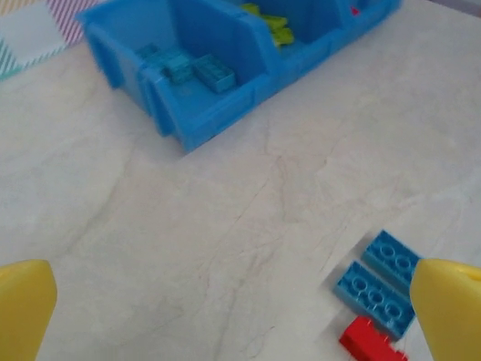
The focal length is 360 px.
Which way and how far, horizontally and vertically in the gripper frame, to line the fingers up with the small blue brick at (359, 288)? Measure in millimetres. Shift 116 millimetres to the right and 185 millimetres down.
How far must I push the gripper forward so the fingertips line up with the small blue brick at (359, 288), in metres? Approximately 0.16 metres.
